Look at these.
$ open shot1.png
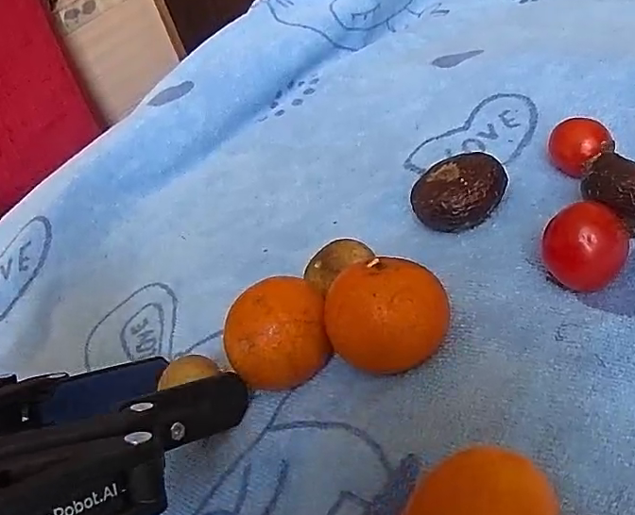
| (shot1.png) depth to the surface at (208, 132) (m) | 0.40 |
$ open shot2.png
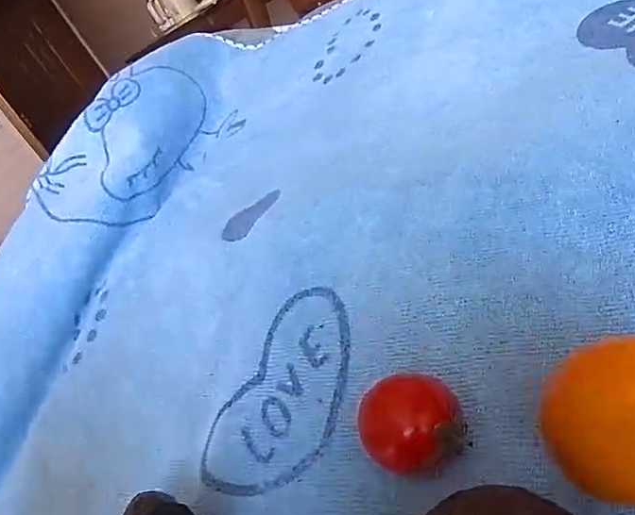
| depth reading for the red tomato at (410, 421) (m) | 0.14 |
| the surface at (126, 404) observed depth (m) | 0.25 |
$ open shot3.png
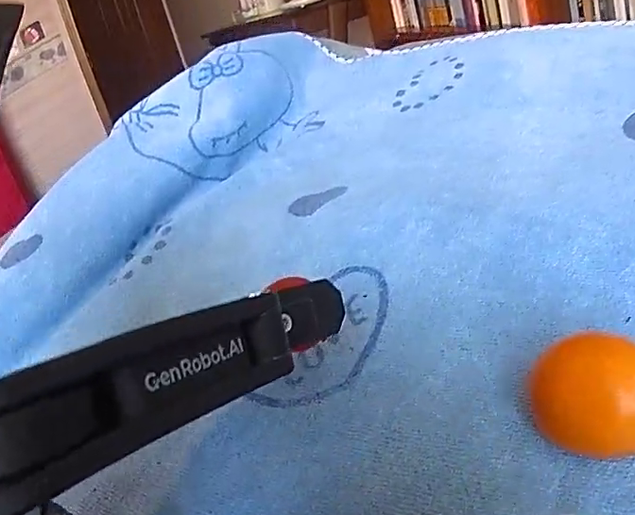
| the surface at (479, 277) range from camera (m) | 0.23 |
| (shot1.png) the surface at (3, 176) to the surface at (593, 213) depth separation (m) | 2.68 |
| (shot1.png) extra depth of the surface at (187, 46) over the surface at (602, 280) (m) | 4.18 |
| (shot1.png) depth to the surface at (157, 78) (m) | 3.51 |
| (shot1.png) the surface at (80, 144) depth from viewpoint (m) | 3.13 |
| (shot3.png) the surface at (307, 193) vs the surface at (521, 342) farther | surface at (307, 193) |
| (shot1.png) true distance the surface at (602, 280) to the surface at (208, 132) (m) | 0.30 |
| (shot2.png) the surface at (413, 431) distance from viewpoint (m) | 0.14 |
